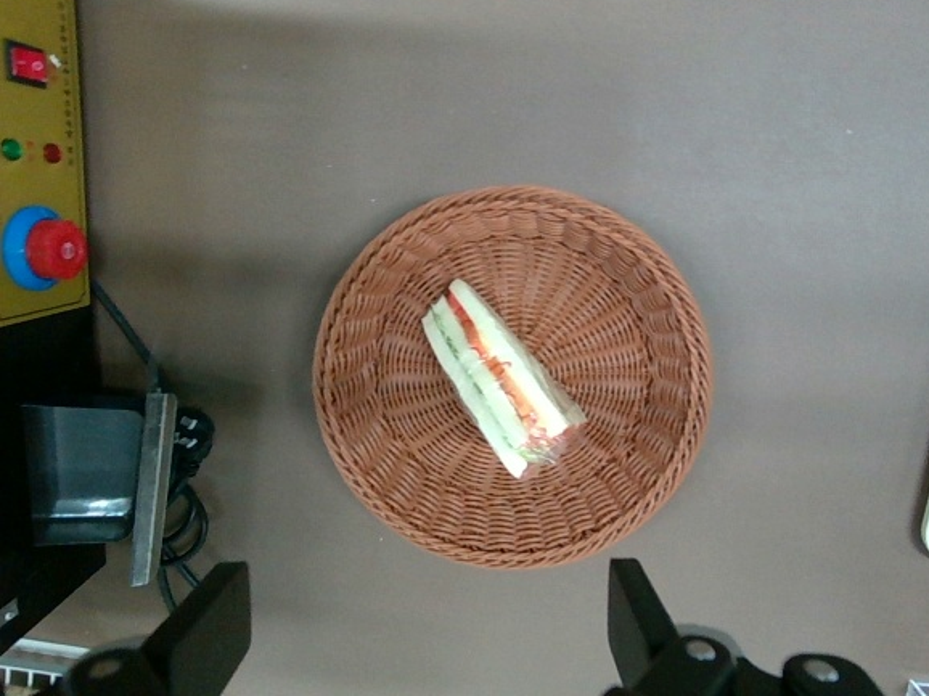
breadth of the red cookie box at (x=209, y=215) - not visible
